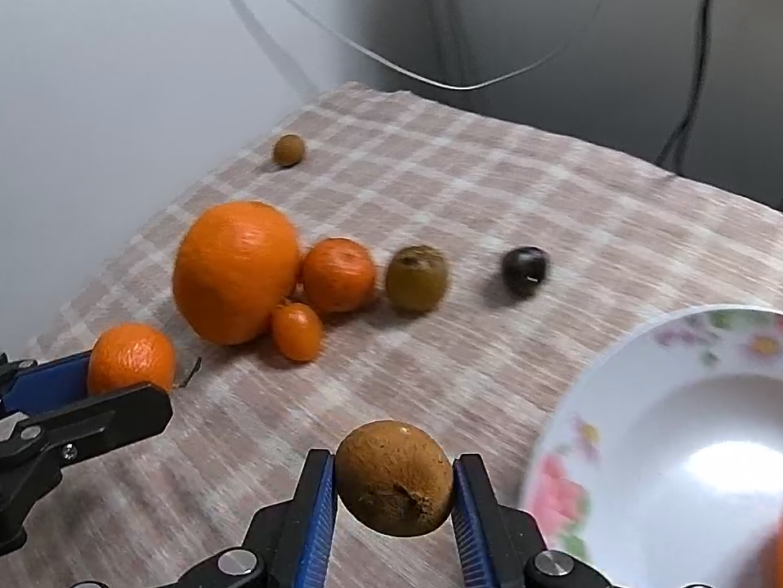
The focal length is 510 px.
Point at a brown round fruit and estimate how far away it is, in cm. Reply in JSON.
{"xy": [395, 488], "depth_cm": 10.7}
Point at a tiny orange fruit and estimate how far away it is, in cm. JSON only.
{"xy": [297, 331], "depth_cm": 23.9}
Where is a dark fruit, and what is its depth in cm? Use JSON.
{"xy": [525, 270], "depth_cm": 23.2}
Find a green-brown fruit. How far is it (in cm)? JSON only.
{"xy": [416, 278], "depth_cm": 23.7}
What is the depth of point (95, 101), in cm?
30.0
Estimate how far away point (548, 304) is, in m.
0.236
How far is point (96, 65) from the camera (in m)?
0.285
